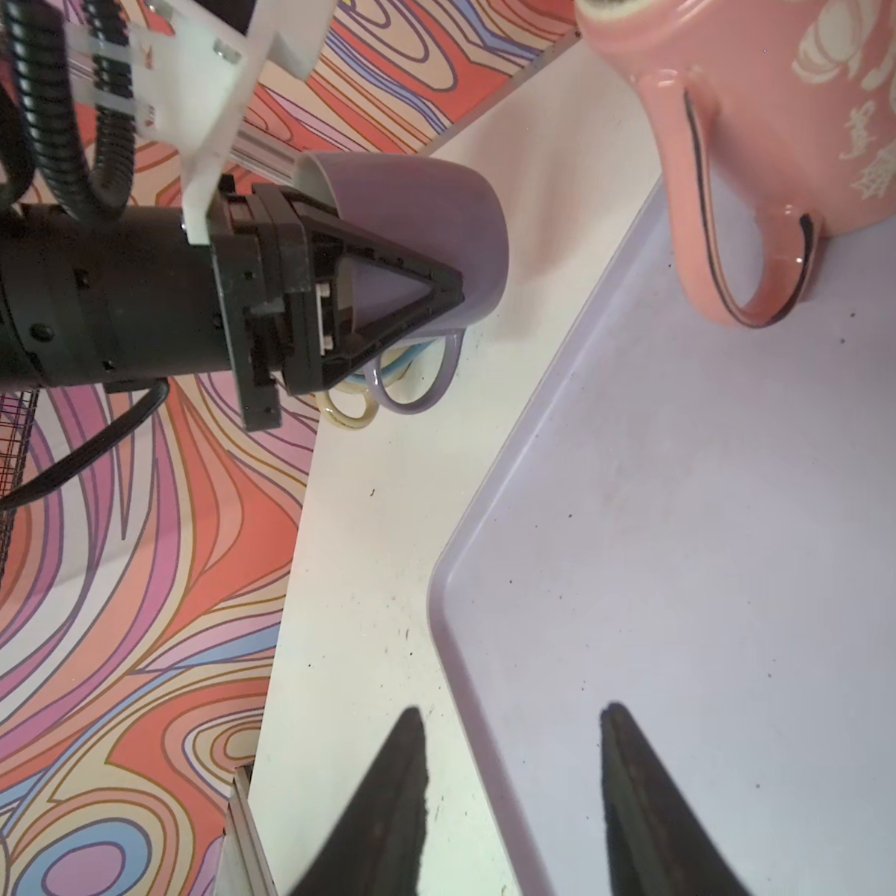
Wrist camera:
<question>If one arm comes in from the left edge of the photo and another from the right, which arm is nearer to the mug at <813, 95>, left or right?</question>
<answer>right</answer>
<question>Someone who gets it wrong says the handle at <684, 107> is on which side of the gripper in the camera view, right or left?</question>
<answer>left</answer>
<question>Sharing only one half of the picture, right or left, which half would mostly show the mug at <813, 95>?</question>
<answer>right</answer>
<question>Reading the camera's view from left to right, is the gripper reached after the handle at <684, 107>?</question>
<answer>no</answer>
